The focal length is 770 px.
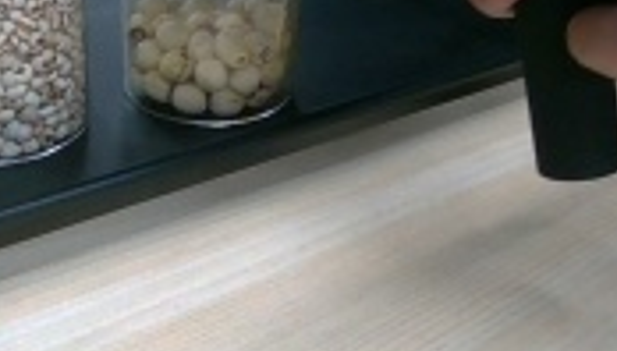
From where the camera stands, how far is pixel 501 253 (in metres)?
0.252

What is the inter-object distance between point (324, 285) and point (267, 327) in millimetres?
26

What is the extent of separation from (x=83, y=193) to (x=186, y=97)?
0.066 meters

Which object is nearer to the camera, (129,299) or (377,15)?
(129,299)

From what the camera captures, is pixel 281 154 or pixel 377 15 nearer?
pixel 281 154

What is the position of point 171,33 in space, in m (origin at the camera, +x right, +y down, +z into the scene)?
(-0.049, -0.051, 0.270)

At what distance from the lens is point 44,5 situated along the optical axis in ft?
0.734

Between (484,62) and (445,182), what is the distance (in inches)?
4.21

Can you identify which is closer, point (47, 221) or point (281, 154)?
point (47, 221)

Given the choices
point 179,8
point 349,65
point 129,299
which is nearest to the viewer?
point 129,299

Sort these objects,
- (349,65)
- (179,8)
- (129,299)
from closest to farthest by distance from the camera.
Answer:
(129,299)
(179,8)
(349,65)

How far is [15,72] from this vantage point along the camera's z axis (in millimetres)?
227

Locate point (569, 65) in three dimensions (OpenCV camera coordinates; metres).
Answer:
(0.078, -0.033, 0.236)

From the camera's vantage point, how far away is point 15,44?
0.223 metres

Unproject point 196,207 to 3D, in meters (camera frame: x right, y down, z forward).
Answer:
(-0.037, 0.010, 0.254)

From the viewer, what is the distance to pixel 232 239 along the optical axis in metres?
0.242

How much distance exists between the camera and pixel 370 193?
274 mm

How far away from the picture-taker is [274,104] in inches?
11.74

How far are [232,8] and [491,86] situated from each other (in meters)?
0.147

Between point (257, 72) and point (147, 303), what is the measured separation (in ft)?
0.344

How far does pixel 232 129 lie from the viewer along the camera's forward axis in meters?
0.288

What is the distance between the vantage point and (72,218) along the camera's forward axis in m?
0.238

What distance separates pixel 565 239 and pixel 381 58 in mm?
132
